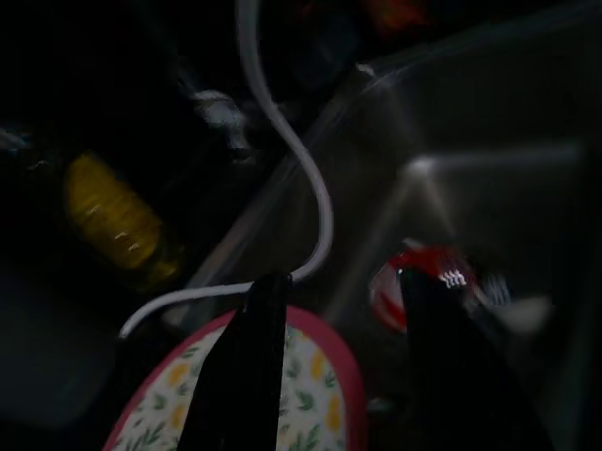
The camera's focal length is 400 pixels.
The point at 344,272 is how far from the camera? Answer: Somewhere near 0.572 m.
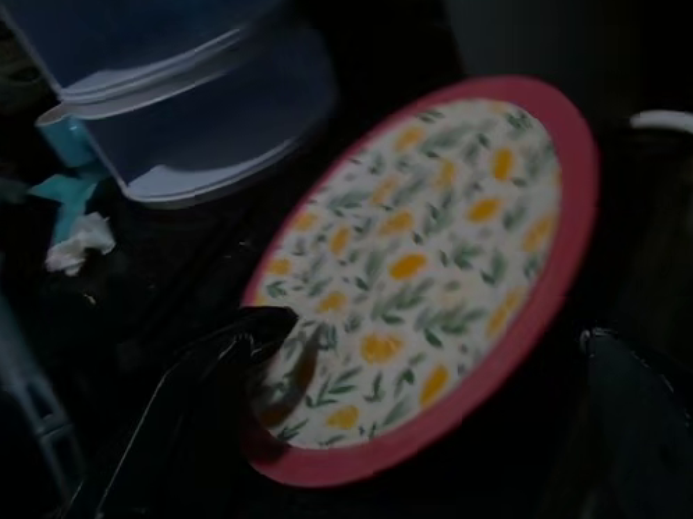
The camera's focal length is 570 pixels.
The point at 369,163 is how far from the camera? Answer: Somewhere near 0.315 m.
